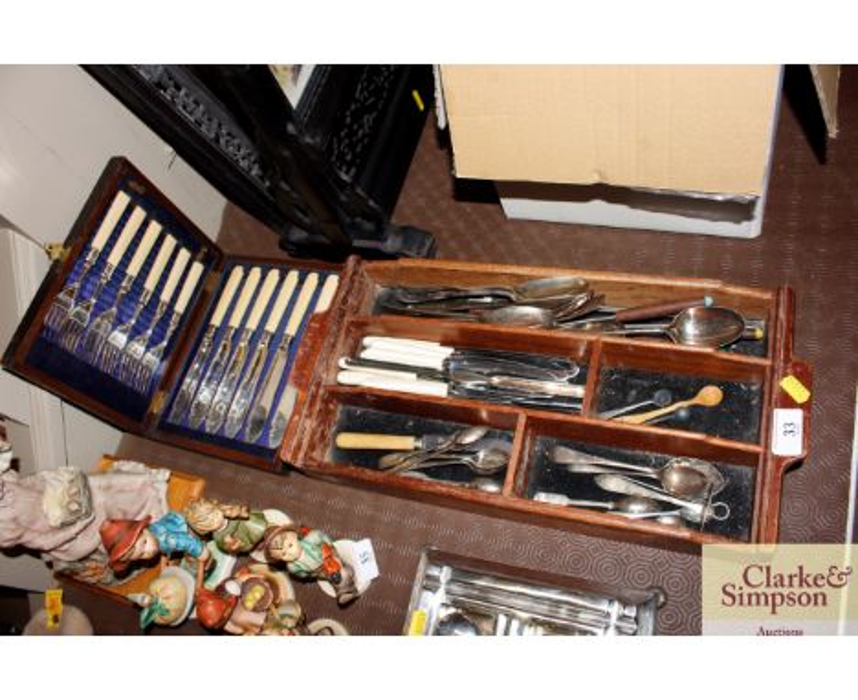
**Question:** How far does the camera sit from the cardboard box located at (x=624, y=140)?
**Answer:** approximately 1.35 meters

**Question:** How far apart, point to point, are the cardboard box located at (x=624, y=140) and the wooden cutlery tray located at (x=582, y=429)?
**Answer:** approximately 0.33 meters

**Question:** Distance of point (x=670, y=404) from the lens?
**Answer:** approximately 1.44 meters

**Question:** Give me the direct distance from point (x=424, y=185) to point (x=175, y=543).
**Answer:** approximately 0.64 meters

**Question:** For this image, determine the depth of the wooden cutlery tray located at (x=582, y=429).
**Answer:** approximately 1.42 meters

